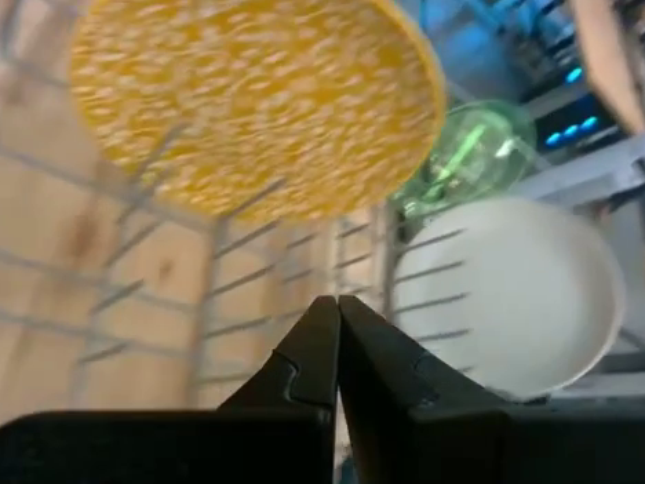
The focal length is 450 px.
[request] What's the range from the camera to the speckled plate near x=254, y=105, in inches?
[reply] 10.6 inches
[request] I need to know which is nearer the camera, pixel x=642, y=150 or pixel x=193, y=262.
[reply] pixel x=193, y=262
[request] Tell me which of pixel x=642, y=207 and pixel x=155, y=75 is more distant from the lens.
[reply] pixel x=642, y=207
